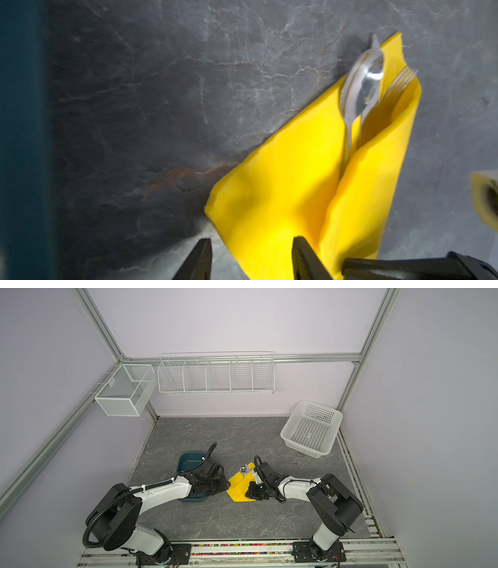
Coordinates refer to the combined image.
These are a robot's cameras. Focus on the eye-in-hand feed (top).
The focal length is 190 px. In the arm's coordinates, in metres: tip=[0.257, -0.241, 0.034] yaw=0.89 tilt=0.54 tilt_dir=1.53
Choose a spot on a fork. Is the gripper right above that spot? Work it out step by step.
Fork: pixel (399, 82)
Where the gripper would land: (233, 232)
Error right in the image ≈ 0.142 m
Error up in the image ≈ 0.087 m
Image right, in the arm's axes = (cos(yaw), sin(yaw)) = (cos(0.89), sin(0.89)) = (0.629, 0.777)
Image up, in the arm's axes = (-sin(yaw), cos(yaw)) = (-0.777, 0.629)
Move = error right × image right + error up × image up = 0.142 × (0.629, 0.777) + 0.087 × (-0.777, 0.629) = (0.022, 0.165) m
Target = tip + move = (0.257, -0.241) + (0.022, 0.165) = (0.279, -0.076) m
Distance to move = √(0.022² + 0.165²) = 0.166 m
Lined up (within 0.02 m)? 0.166 ≥ 0.02, so no
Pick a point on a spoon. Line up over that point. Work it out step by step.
Spoon: pixel (365, 85)
Where the gripper would land: (233, 232)
Error right in the image ≈ 0.094 m
Error up in the image ≈ 0.081 m
Image right, in the arm's axes = (cos(yaw), sin(yaw)) = (cos(0.89), sin(0.89)) = (0.629, 0.777)
Image up, in the arm's axes = (-sin(yaw), cos(yaw)) = (-0.777, 0.629)
Move = error right × image right + error up × image up = 0.094 × (0.629, 0.777) + 0.081 × (-0.777, 0.629) = (-0.004, 0.124) m
Target = tip + move = (0.257, -0.241) + (-0.004, 0.124) = (0.253, -0.117) m
Distance to move = √((-0.004)² + 0.124²) = 0.124 m
Lined up before the move (within 0.02 m)? 0.124 ≥ 0.02, so no
